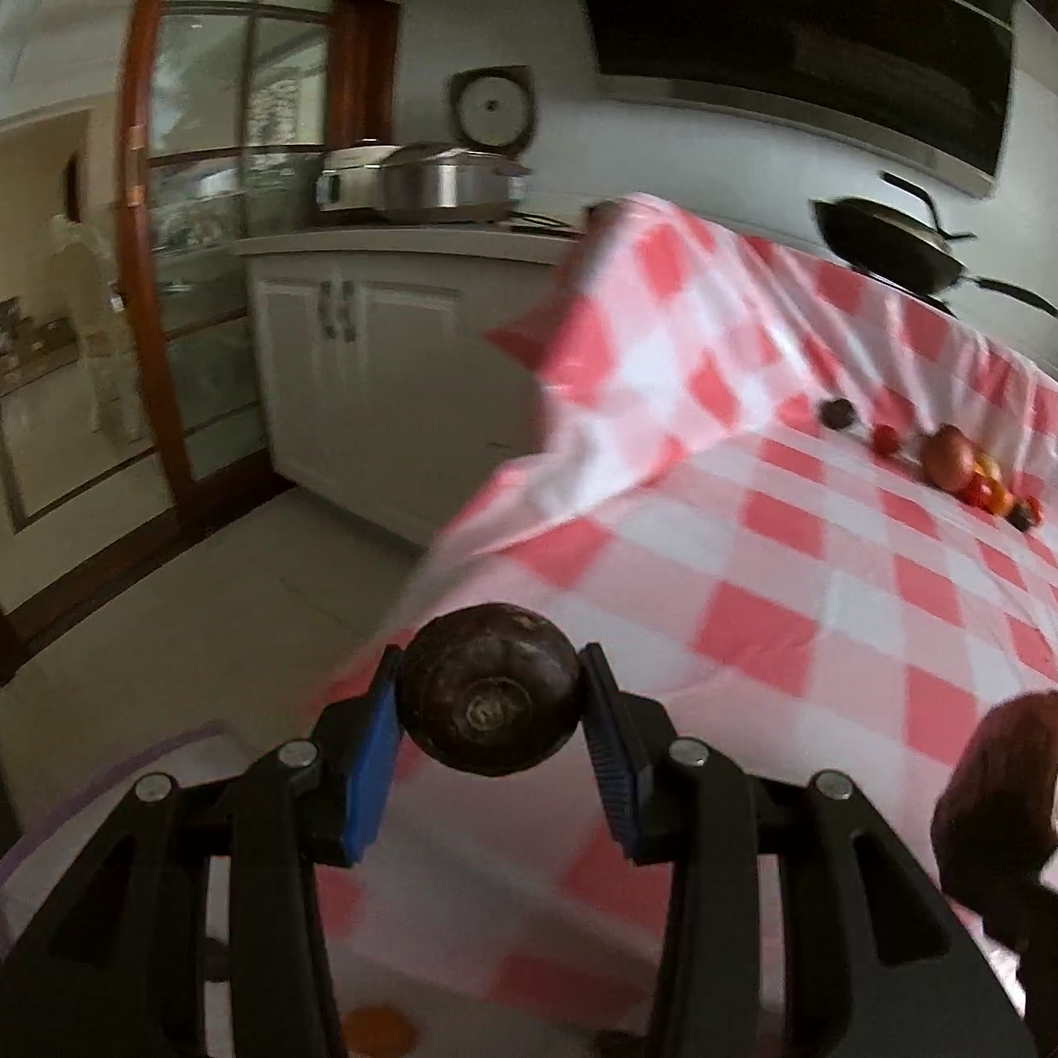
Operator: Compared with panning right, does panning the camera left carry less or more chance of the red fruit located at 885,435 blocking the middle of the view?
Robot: less
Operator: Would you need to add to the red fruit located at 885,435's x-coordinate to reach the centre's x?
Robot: no
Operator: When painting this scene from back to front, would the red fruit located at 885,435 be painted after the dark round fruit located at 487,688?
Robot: no
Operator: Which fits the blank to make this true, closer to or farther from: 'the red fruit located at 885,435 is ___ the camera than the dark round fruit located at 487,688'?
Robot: farther from
